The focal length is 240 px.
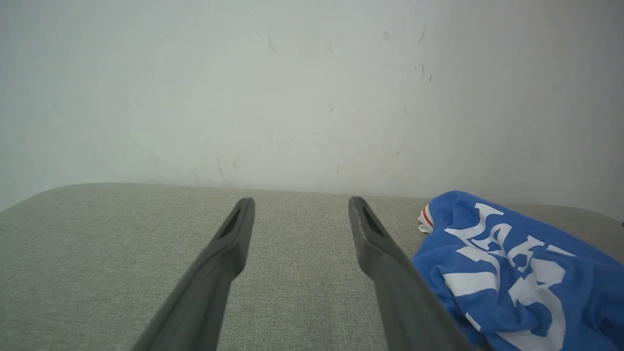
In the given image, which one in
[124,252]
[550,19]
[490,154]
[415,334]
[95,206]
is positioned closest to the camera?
[415,334]

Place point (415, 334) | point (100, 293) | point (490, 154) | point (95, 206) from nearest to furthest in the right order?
1. point (415, 334)
2. point (100, 293)
3. point (95, 206)
4. point (490, 154)

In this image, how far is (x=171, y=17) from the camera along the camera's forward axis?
0.415 metres

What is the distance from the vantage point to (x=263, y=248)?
27.0 cm

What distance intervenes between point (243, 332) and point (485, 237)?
228 mm

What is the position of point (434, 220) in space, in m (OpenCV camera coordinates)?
(0.142, 0.060, 0.276)

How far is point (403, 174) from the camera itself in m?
0.547

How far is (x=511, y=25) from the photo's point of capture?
41.5cm

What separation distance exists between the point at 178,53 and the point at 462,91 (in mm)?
544

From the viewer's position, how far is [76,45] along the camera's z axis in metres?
0.430

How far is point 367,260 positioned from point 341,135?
17.34 inches

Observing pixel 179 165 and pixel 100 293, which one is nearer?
pixel 100 293

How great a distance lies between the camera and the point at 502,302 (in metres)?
0.169

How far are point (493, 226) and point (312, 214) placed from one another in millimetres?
211

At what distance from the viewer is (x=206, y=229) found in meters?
0.296

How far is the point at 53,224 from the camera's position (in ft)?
0.954

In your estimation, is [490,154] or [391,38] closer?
[391,38]

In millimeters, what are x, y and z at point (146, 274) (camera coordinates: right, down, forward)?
(-159, 102, 229)

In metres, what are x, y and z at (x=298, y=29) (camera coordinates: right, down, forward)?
(-0.021, -0.246, 0.423)

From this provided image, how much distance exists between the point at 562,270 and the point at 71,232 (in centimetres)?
47.3

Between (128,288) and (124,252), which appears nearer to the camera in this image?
(128,288)

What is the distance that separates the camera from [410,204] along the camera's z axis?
40.2 cm

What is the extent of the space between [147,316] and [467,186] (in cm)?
62.5
